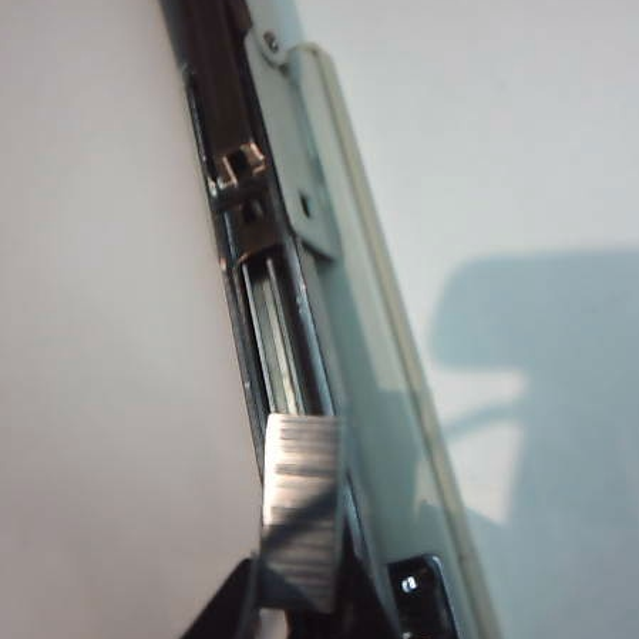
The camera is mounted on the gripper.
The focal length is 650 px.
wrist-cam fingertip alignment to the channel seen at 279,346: 1cm left, 1cm up
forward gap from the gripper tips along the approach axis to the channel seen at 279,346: 4cm
